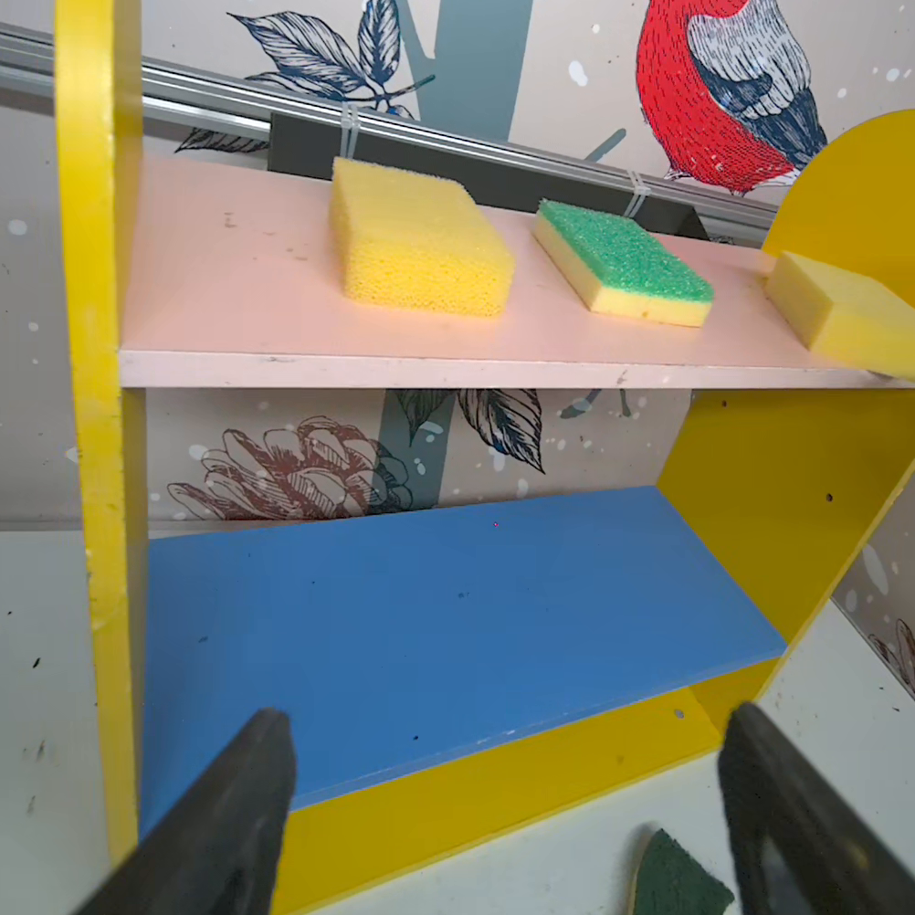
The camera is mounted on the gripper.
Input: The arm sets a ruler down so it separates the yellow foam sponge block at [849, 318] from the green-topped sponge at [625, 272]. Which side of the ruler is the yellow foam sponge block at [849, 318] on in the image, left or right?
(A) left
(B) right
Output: B
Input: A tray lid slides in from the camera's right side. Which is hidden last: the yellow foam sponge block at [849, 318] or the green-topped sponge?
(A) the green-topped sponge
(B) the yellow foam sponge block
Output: A
